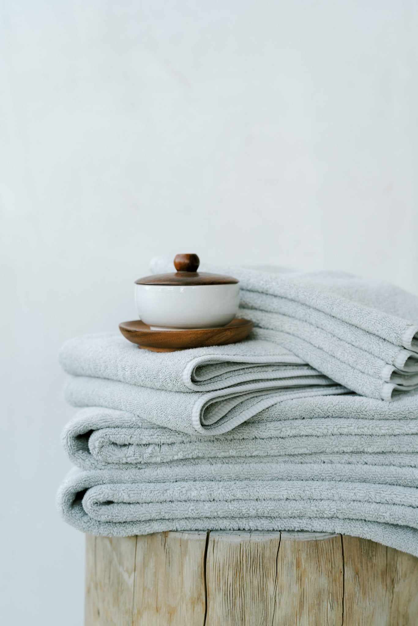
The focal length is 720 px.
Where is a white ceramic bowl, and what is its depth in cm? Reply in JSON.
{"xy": [187, 305], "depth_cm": 69.7}
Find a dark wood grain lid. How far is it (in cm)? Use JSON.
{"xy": [186, 274], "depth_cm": 72.1}
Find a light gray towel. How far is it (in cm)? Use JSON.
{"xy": [194, 403], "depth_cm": 62.1}
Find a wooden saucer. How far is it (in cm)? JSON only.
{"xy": [184, 335], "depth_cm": 69.3}
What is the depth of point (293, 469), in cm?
68.4
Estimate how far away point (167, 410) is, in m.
0.635
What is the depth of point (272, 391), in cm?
69.9
